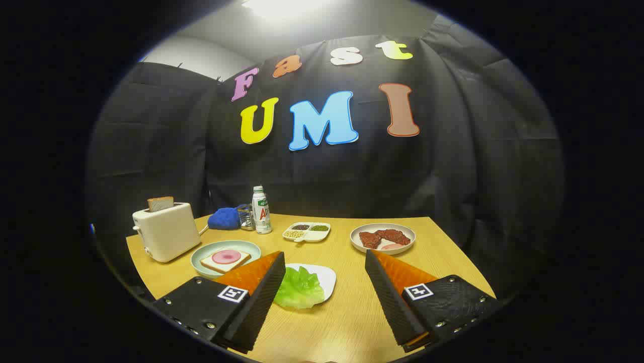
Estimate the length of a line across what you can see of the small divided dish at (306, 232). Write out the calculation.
True size ≈ 16.5 cm
Edges: (283, 232), (329, 232)
Size in pixels = 329 − 283 = 46 px
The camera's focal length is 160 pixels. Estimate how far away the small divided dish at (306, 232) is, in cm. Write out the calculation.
Depth = focal length × true size ÷ size in pixels = 160 × 16.5 ÷ 46 = 57.4 cm
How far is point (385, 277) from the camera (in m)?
0.091
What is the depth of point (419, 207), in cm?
65.0
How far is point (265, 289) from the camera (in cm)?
8.3
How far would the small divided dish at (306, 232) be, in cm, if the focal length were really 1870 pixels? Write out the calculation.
Depth = focal length × true size ÷ size in pixels = 1870 × 16.5 ÷ 46 = 670.8 cm
